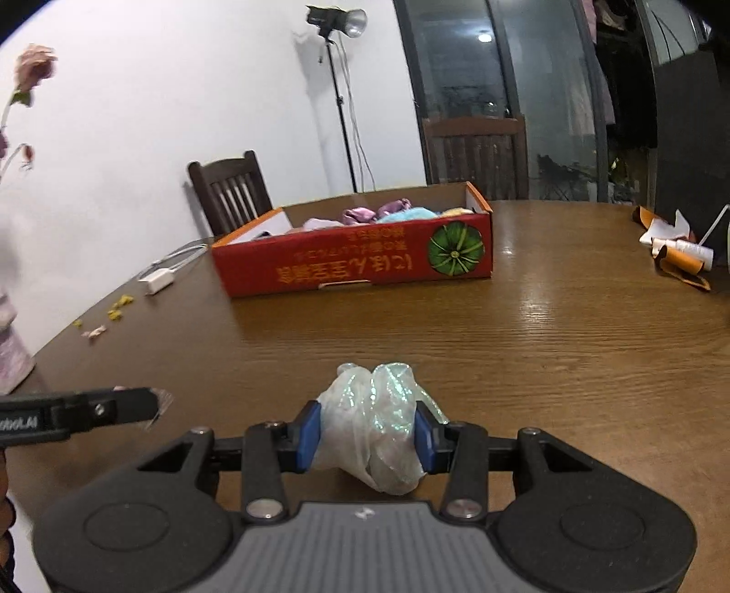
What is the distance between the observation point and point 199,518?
0.160 ft

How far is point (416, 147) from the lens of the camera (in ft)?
5.819

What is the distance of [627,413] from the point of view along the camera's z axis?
156mm

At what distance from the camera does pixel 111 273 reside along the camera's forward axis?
2.090ft

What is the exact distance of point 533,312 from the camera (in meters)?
0.267

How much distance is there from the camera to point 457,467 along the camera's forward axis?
2.88 inches

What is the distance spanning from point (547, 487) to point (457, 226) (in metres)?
0.290

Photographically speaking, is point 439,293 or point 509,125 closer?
point 439,293

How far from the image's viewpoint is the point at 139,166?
0.679 meters

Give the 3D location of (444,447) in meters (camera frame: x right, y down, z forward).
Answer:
(0.023, 0.034, 0.093)

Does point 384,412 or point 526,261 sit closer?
point 384,412

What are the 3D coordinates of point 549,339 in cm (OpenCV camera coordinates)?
(14.0, 0.8, 23.2)

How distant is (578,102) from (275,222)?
2.079 meters

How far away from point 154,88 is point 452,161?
1114 millimetres

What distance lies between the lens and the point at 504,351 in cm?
23.2

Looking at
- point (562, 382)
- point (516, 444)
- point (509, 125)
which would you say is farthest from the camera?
point (509, 125)

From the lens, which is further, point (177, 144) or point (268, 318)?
point (177, 144)

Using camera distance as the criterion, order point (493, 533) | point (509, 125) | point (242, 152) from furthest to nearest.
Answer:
point (242, 152)
point (509, 125)
point (493, 533)

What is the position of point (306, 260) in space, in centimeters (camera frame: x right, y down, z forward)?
(-6.5, -7.5, 36.0)

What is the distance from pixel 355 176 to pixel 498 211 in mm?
1348

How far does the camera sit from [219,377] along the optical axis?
266mm

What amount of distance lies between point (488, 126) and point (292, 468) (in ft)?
4.353

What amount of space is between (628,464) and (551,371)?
0.087m
